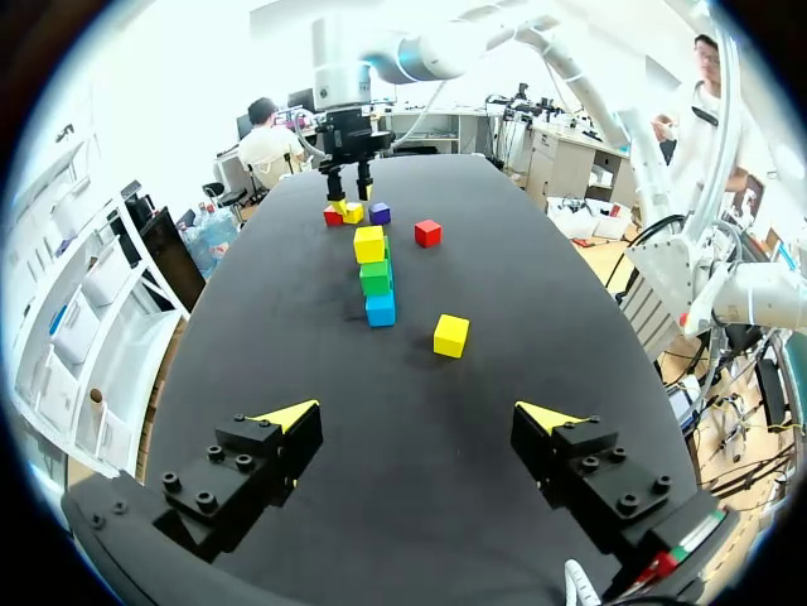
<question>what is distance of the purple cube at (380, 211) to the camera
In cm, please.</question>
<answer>45 cm.</answer>
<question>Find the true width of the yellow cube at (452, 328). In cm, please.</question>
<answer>3 cm.</answer>
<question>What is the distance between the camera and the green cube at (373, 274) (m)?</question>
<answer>0.29 m.</answer>
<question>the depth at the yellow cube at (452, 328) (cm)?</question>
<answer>28 cm.</answer>
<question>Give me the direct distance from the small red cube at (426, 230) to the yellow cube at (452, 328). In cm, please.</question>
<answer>19 cm.</answer>
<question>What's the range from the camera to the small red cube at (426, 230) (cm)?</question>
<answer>40 cm.</answer>
